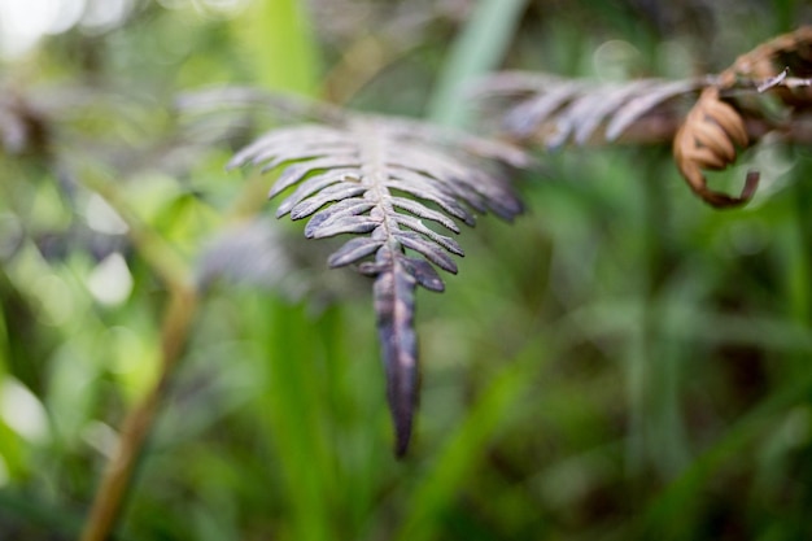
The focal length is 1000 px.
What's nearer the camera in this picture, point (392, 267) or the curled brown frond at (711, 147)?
Point (392, 267)
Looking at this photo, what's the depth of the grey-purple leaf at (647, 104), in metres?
0.217 metres
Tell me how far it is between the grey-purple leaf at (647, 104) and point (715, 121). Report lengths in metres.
0.015 metres
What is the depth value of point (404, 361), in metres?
0.168 metres
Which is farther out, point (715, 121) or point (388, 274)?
Point (715, 121)
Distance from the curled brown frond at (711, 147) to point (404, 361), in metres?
0.089 metres
